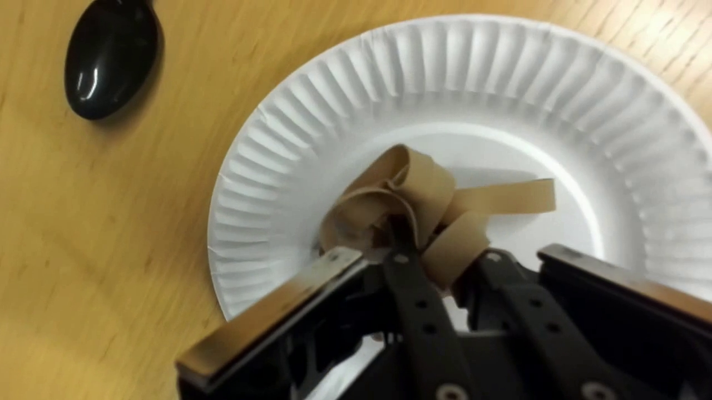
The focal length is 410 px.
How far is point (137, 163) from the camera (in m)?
0.207
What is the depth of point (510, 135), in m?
0.174
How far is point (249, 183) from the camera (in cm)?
19.2
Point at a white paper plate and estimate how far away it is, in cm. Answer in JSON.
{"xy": [500, 92], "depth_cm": 16.3}
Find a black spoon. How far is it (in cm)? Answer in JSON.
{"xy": [112, 50], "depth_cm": 17.3}
